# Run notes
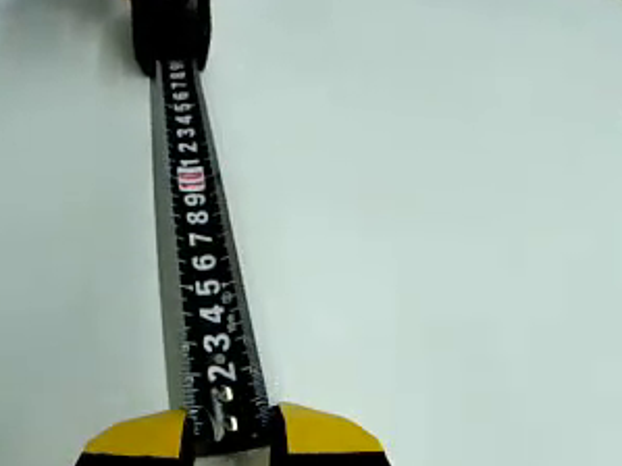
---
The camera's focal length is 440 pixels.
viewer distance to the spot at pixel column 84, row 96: 21 centimeters
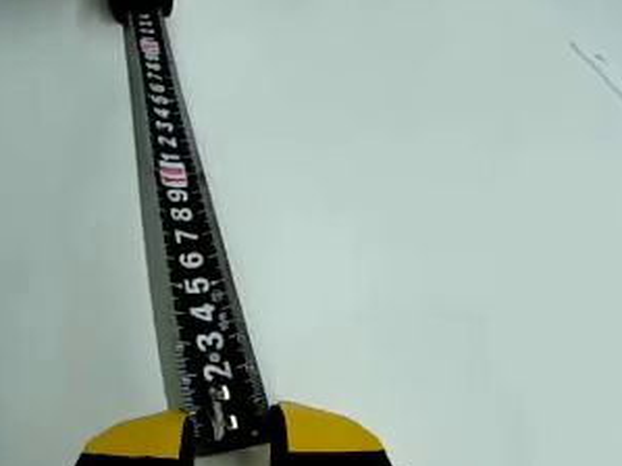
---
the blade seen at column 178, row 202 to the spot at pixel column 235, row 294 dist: 4 centimeters
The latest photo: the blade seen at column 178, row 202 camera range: 16 centimeters
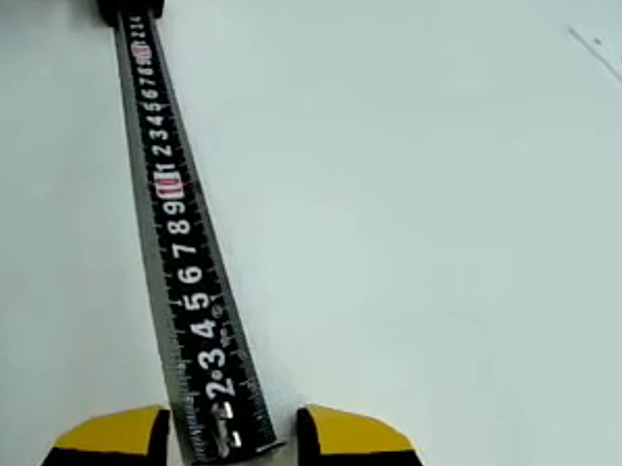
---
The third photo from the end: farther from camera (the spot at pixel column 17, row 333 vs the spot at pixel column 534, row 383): the spot at pixel column 534, row 383
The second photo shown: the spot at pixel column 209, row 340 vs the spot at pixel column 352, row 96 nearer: the spot at pixel column 209, row 340
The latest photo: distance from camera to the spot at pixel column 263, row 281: 16 centimeters
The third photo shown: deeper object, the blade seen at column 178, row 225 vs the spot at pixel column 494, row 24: the spot at pixel column 494, row 24
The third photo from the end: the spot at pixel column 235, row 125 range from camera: 21 centimeters
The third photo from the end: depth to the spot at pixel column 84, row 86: 22 centimeters
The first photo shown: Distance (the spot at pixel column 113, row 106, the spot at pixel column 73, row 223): 8 centimeters
